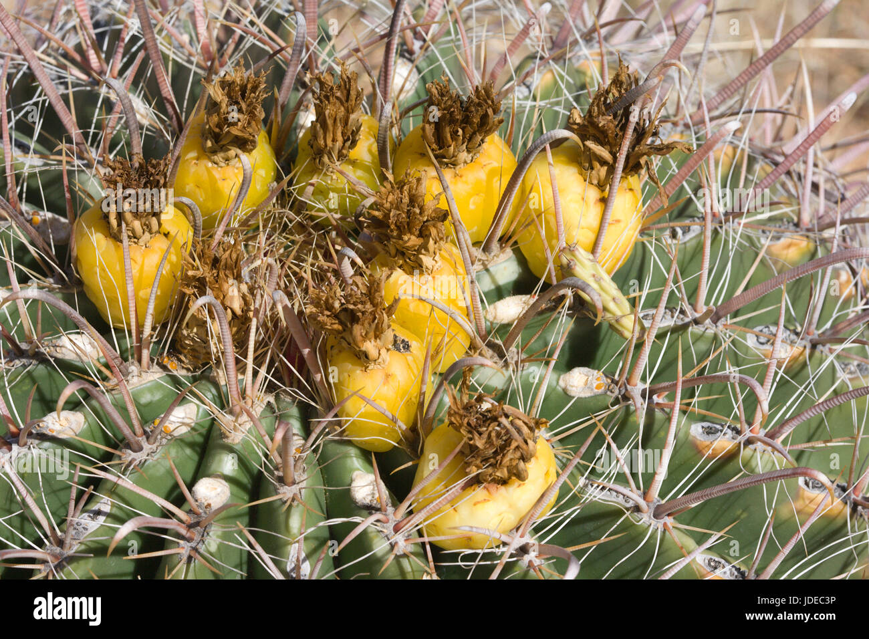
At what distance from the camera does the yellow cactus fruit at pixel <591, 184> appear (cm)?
~25.1 centimeters

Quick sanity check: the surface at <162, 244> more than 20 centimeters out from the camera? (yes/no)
yes

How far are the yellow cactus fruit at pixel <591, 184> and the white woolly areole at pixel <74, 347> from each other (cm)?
~13.1 centimeters

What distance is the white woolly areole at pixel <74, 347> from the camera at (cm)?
~25.1 centimeters

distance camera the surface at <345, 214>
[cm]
~26.5 centimeters

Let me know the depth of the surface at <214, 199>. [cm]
~25.8 centimeters

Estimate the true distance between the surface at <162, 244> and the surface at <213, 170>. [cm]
~2.3 centimeters

